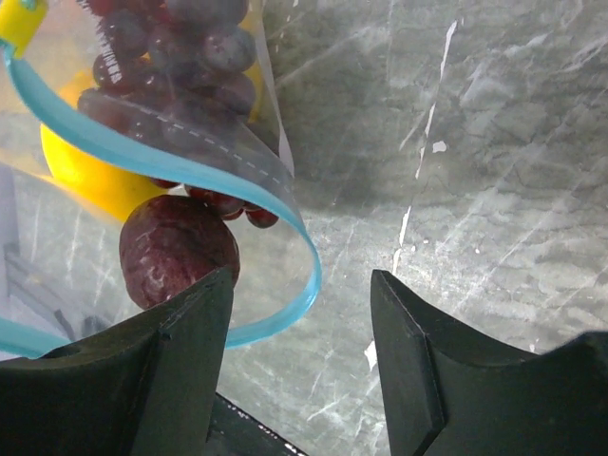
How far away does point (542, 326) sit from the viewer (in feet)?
0.689

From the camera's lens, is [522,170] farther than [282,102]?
No

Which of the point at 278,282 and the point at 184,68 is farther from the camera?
the point at 278,282

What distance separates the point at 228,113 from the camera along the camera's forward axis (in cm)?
18.9

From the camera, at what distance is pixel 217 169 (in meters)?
0.141

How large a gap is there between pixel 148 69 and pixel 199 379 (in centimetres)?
13.2

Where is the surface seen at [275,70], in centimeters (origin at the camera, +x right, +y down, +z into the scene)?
(-1.8, -10.4, 27.3)

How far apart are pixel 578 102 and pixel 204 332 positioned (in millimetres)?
189

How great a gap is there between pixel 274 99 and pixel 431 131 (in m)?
0.109

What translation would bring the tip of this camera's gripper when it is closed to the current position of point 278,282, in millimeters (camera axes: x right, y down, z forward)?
(-18, 23, 159)

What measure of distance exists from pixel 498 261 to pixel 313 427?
0.643 feet

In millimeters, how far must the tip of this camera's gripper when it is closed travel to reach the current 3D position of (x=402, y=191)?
115

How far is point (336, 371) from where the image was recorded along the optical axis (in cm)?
29.4

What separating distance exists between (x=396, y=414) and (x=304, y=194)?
19.3 centimetres

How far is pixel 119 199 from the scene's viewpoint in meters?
0.224

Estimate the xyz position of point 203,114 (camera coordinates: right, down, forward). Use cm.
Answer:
(-4.1, -4.7, 17.2)

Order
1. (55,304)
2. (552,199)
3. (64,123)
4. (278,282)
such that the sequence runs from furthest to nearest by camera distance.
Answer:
(55,304)
(278,282)
(552,199)
(64,123)

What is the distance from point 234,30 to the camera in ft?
0.581

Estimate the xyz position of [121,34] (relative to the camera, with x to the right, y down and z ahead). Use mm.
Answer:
(-80, -84, 181)

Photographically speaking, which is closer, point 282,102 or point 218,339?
point 218,339

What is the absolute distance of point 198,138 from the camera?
15.4 centimetres

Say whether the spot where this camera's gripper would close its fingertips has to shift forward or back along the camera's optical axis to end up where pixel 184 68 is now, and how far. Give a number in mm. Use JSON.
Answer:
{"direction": "forward", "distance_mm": 27}

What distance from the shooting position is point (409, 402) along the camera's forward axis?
8.6cm

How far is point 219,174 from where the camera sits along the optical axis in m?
0.139

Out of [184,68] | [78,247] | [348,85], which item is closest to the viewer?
[184,68]

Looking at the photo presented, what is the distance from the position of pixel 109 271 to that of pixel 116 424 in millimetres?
414

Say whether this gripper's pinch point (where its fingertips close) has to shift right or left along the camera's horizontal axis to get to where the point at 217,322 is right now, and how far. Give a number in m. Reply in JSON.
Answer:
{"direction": "left", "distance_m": 0.026}
